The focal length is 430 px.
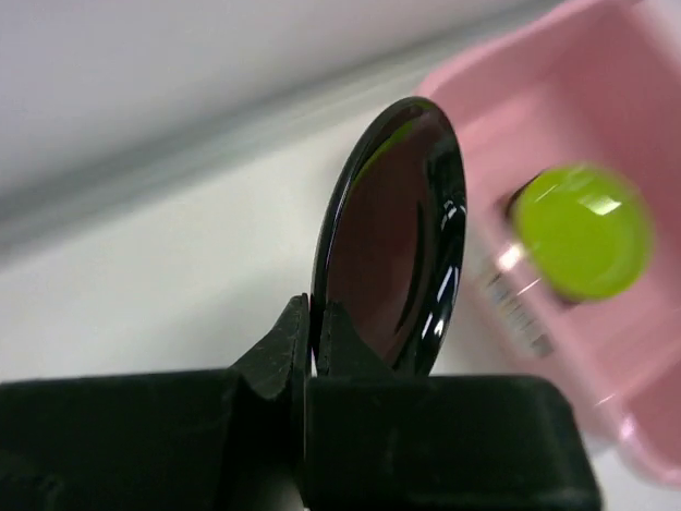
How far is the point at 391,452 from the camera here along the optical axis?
0.031m

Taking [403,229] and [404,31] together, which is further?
[404,31]

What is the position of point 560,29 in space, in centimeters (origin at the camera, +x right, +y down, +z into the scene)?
(23.2, -23.8, 44.3)

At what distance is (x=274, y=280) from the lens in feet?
1.542

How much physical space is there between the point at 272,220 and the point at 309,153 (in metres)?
0.096

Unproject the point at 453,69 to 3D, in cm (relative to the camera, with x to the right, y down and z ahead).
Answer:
(10.3, -16.9, 38.4)

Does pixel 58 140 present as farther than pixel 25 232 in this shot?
No

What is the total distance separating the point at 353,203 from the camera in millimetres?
159

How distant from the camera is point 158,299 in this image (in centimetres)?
45.0

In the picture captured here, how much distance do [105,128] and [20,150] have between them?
7.5 centimetres

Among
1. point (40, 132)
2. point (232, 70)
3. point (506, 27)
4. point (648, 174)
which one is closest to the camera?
point (40, 132)

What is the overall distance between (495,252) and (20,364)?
18.22 inches

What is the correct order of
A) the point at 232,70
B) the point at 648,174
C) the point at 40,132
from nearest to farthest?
the point at 40,132 → the point at 232,70 → the point at 648,174

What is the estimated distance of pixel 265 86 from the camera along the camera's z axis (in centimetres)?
48.9

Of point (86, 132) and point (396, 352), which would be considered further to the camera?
point (86, 132)

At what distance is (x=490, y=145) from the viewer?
1.794 feet

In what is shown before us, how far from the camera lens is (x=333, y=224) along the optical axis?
0.143 meters

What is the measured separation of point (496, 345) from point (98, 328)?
42.8cm

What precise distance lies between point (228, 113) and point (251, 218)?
12.8 cm

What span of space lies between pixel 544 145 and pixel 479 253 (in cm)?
26.9

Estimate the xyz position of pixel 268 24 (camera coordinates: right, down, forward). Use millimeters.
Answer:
(-69, -222, 409)

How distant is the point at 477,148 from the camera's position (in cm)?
54.3

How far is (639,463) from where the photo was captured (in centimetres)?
32.7
